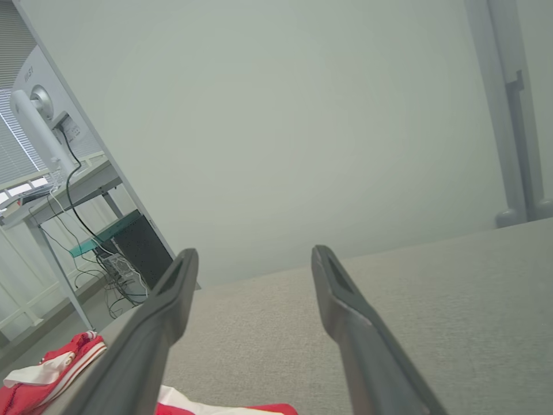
**For this image, determine the depth of the spot at pixel (253, 373). Report lengths in cm. A rough figure will do.**
31

**Which one is farther, camera-wise: the spot at pixel (434, 197) or the spot at pixel (243, 342)?**
spot at pixel (434, 197)

**How far from the camera would you say the spot at pixel (0, 316) is, in cm? A rough figure will do.**
190

